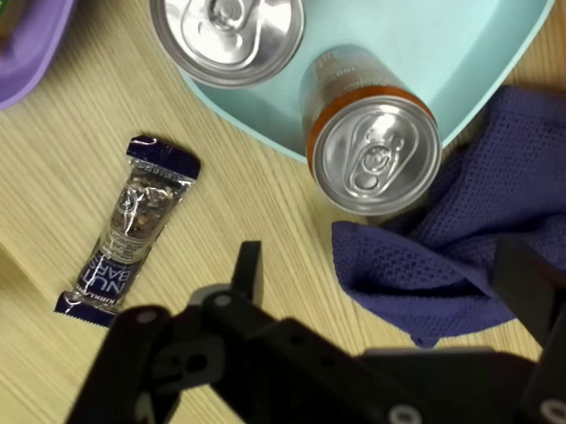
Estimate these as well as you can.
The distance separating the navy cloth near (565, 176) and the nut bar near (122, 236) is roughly 0.302 meters.
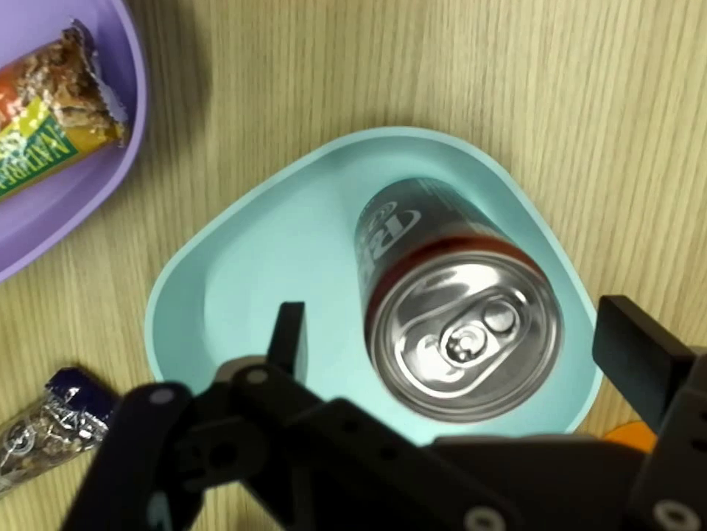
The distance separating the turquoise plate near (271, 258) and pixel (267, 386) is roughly 0.150 meters.
